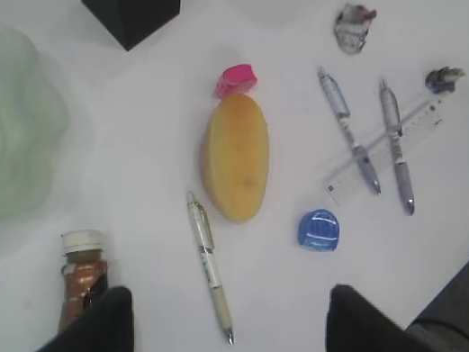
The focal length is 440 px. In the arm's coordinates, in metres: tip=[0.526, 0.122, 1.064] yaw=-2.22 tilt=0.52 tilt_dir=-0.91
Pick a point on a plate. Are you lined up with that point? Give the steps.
Plate: at (1, 117)
Spot straight below the gripper: (179, 275)
Offset right in the image: about -0.169 m
Offset up in the image: about 0.144 m
Image right, in the arm's axes = (cos(yaw), sin(yaw)) = (cos(-2.22), sin(-2.22)) = (-0.605, -0.797)
Image up, in the arm's axes = (-sin(yaw), cos(yaw)) = (0.797, -0.605)
Move = offset right * image right + offset up * image up = -0.169 * (-0.605, -0.797) + 0.144 * (0.797, -0.605) = (0.217, 0.048) m
Target = tip + move = (0.526, 0.122) + (0.217, 0.048) = (0.743, 0.170) m
Length of the move = sqrt(0.217^2 + 0.048^2) = 0.222 m
Lined up (within 0.02 m)? 0.222 >= 0.02, so no
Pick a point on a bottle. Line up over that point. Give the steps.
Bottle: at (85, 270)
Spot straight below the gripper: (179, 275)
Offset right in the image: about -0.080 m
Offset up in the image: about 0.006 m
Image right, in the arm's axes = (cos(yaw), sin(yaw)) = (cos(-2.22), sin(-2.22)) = (-0.605, -0.797)
Image up, in the arm's axes = (-sin(yaw), cos(yaw)) = (0.797, -0.605)
Move = offset right * image right + offset up * image up = -0.080 * (-0.605, -0.797) + 0.006 * (0.797, -0.605) = (0.053, 0.060) m
Target = tip + move = (0.526, 0.122) + (0.053, 0.060) = (0.579, 0.182) m
Length of the move = sqrt(0.053^2 + 0.060^2) = 0.080 m
Lined up before moving (within 0.02 m)? 0.080 >= 0.02, so no
